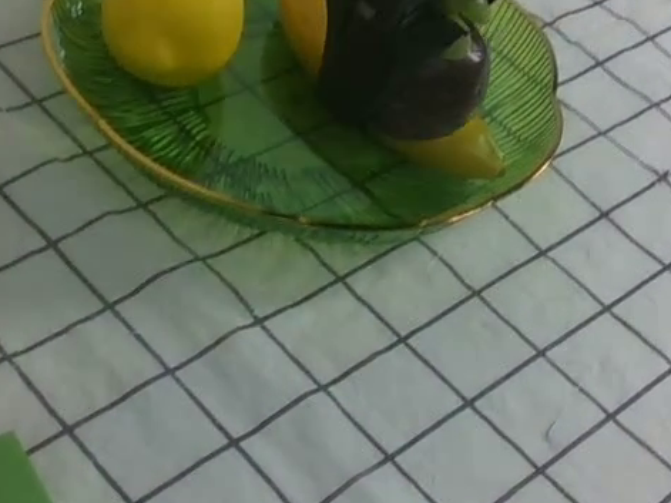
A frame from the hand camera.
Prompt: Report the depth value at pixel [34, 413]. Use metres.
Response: 0.496 metres.

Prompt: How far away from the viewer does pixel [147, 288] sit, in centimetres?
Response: 55.3 centimetres.

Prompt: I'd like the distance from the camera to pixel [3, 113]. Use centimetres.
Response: 61.0 centimetres.

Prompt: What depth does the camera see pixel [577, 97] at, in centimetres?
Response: 73.4 centimetres.

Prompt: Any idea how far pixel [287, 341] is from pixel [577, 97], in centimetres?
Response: 27.1 centimetres.

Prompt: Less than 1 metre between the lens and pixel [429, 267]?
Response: Yes.

